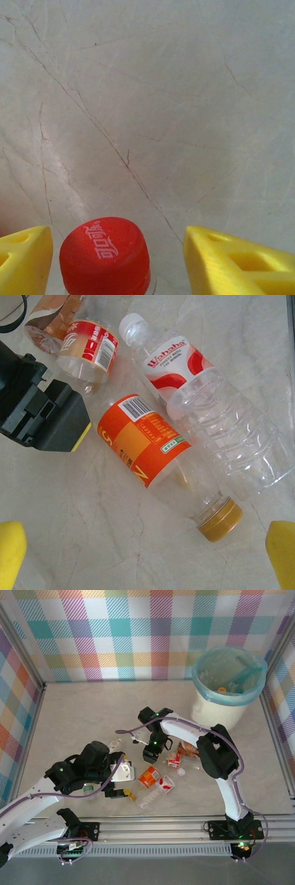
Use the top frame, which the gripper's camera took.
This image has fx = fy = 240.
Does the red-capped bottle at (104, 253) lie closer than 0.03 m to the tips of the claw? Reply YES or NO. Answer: YES.
